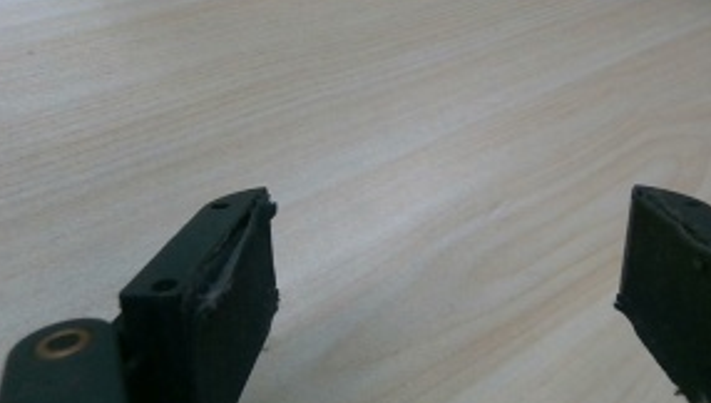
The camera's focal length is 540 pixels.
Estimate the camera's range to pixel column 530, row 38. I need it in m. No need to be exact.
0.22 metres
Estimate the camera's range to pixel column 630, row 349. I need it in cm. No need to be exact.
15 centimetres
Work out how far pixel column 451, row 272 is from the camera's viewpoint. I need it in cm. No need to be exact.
15 centimetres
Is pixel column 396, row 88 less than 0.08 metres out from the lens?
nope
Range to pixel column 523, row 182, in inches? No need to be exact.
7 inches
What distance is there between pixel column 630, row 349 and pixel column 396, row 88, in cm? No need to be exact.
11 centimetres
